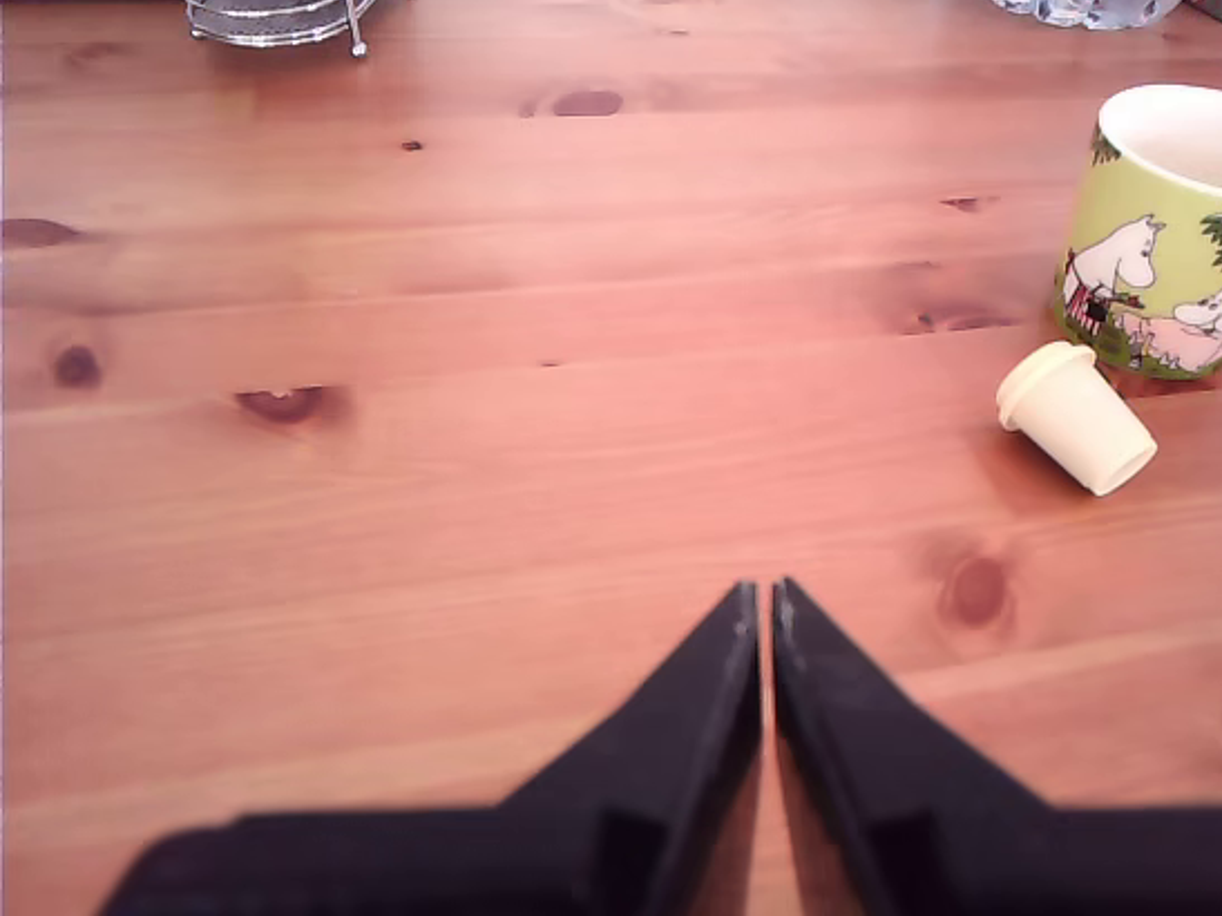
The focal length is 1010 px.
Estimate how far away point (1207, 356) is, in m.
0.37
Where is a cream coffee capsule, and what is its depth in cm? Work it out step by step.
Position in the image: (1073, 416)
Opposite edges: (1026, 357), (1116, 487)
Size in the image = sqrt((1116 - 1026)^2 + (487 - 357)^2) = 158 px
Real size ≈ 4.9 cm
Distance = focal length * real size / size in the image = 1010 * 4.9 / 158 = 31.3 cm
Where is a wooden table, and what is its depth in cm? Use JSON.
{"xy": [561, 291], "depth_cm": 38.6}
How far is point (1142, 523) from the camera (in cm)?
31.9
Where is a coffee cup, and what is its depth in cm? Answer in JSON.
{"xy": [1207, 231], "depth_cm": 32.8}
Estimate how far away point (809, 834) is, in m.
0.09
